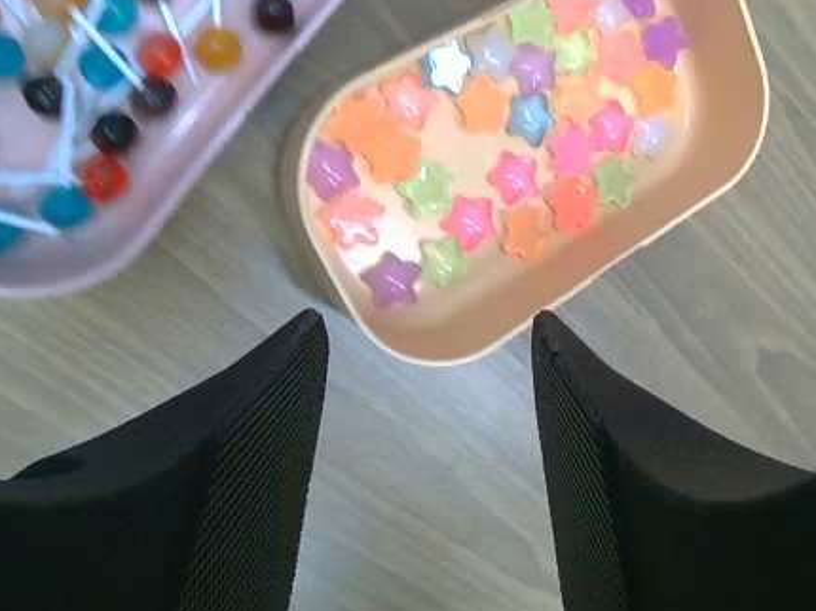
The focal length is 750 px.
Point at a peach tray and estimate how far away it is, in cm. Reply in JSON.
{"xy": [708, 171], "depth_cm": 31.3}
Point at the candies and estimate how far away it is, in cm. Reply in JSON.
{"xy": [511, 181], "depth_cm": 30.0}
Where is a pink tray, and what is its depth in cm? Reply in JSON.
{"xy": [54, 268], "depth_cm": 21.9}
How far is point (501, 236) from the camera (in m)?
0.30
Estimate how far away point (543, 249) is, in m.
0.31
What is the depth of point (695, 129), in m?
0.33
